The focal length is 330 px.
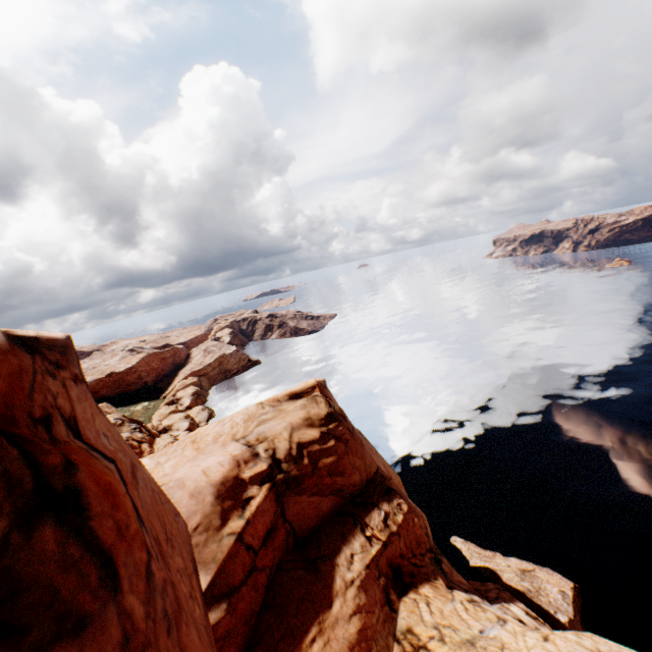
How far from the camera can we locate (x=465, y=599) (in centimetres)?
1387

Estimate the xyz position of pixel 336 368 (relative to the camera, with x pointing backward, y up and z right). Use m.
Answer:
(-79.94, -10.37, 2.62)

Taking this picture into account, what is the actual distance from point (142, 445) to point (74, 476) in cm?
5704

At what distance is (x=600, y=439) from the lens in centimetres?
3819

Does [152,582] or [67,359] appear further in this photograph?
[67,359]

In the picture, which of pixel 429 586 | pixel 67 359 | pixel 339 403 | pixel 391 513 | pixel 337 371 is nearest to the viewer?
pixel 67 359

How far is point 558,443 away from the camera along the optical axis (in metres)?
39.1

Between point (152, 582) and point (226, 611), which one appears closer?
point (152, 582)

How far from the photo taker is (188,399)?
74000mm

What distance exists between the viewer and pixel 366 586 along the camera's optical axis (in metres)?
13.2

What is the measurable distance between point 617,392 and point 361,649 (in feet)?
173

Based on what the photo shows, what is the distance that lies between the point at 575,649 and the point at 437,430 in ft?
124

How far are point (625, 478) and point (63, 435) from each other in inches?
1805

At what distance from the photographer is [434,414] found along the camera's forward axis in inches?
2010

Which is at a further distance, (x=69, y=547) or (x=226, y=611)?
(x=226, y=611)

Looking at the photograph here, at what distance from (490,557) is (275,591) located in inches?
966

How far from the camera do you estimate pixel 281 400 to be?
70.4 ft

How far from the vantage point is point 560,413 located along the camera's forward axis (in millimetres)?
44469

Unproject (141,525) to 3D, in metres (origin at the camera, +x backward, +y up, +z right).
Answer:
(-4.27, -2.61, -2.42)

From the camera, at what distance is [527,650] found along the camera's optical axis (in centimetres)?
1061

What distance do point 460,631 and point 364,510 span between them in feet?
18.7

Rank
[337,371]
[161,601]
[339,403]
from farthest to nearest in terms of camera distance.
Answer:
[337,371]
[339,403]
[161,601]

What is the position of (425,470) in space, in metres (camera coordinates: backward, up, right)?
(-39.84, -17.62, 12.14)
